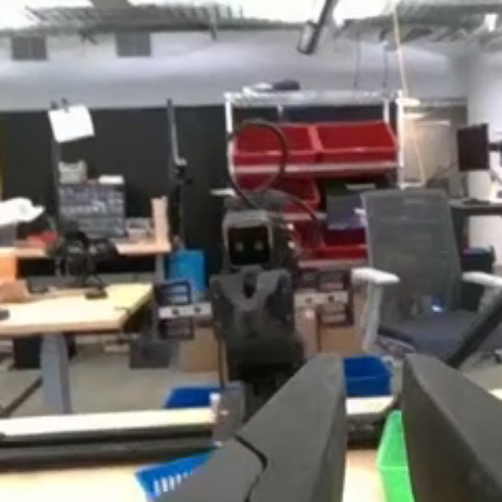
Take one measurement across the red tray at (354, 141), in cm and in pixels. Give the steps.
True size: about 49.2 cm
Edges: (318, 142), (396, 142)
Size in the image = 396 - 318 = 78 px
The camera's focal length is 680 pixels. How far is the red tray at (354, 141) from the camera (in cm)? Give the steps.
Distance = focal length * true size / size in the image = 680 * 49.2 / 78 = 428.9 cm
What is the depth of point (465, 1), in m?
4.530
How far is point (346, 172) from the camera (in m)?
4.241
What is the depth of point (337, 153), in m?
4.263
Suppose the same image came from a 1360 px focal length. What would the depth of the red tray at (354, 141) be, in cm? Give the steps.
Distance = focal length * true size / size in the image = 1360 * 49.2 / 78 = 857.8 cm
